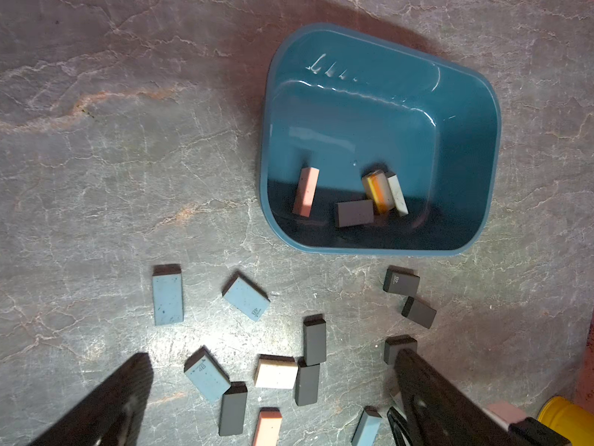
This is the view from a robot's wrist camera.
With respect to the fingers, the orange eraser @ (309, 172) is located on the right.
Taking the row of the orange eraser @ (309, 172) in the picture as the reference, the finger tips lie below it.
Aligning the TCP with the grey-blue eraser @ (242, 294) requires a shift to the left.
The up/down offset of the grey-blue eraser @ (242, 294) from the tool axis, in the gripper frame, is 3.4 inches down.
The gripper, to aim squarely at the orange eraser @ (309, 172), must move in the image up.
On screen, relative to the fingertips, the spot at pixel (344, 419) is lower.
